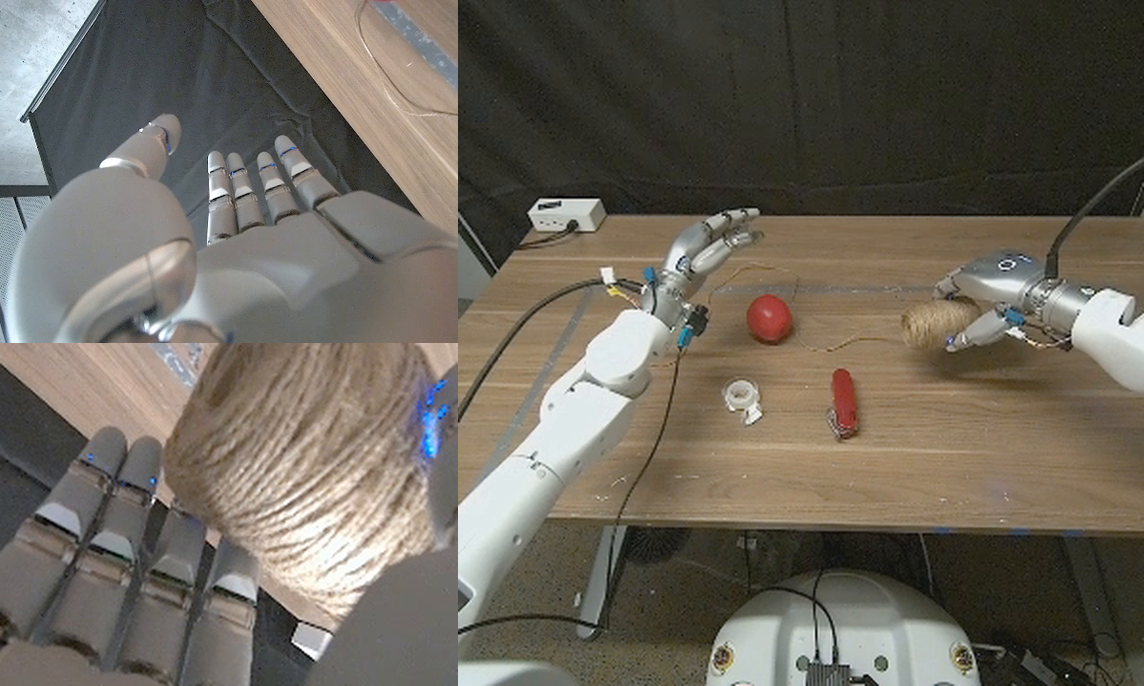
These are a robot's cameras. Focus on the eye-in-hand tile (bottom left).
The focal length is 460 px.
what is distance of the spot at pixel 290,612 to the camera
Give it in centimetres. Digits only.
95
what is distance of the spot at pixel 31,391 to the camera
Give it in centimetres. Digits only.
53
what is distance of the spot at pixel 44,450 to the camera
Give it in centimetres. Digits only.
54
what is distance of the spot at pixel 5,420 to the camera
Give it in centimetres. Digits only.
51
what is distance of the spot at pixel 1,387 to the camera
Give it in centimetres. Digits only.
51
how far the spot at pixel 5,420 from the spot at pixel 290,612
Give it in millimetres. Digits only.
650
